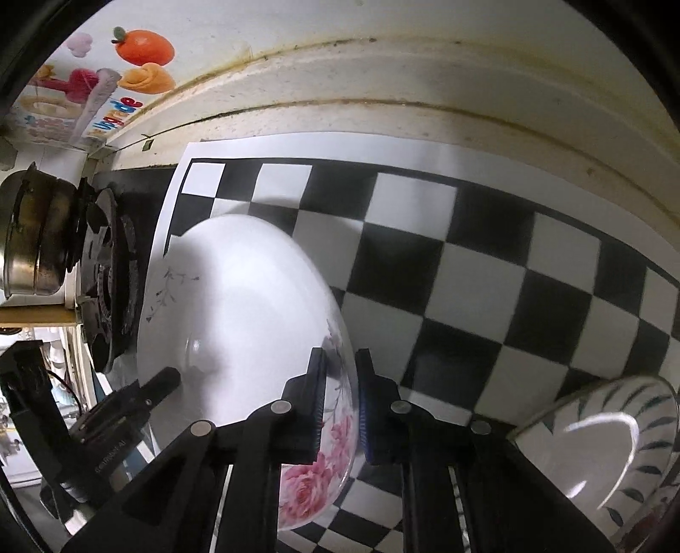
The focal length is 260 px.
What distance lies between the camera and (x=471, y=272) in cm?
12.1

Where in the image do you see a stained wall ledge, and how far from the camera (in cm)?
(425,85), 10.6 cm

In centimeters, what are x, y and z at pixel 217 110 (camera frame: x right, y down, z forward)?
(-11.6, -16.8, 18.5)

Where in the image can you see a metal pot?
(34, 238)

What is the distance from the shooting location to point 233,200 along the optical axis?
0.183 meters

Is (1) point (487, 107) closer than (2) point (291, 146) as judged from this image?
Yes

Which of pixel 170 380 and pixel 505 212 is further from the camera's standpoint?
pixel 170 380

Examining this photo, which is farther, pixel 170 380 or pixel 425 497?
pixel 170 380

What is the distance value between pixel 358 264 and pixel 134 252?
267 mm

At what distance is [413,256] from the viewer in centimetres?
13.3

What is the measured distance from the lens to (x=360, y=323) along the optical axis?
145 mm

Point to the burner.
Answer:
(111, 277)

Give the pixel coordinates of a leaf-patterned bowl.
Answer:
(595, 447)

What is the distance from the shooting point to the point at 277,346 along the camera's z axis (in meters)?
0.161

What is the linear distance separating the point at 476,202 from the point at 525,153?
0.048 metres

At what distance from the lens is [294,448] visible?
6.6 centimetres

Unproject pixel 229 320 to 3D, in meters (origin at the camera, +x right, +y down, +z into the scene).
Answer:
(-0.082, 0.023, 0.180)

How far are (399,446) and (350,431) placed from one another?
4.2 cm

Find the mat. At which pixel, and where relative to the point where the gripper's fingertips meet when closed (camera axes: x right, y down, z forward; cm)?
[468,277], offset (6.4, -4.3, -0.8)

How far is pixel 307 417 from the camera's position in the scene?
0.255ft

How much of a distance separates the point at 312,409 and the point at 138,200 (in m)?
0.333

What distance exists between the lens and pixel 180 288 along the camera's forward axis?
0.631 ft
